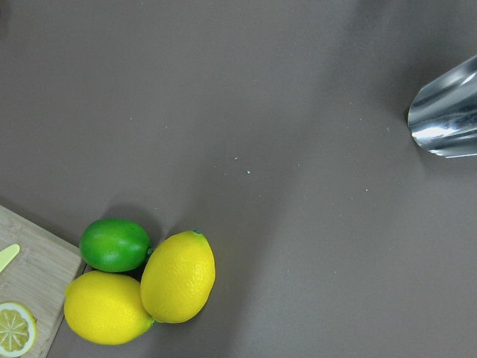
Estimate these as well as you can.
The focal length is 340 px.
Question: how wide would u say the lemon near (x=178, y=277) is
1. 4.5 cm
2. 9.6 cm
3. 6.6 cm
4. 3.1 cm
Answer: 3

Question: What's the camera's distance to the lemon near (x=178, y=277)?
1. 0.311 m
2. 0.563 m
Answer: 1

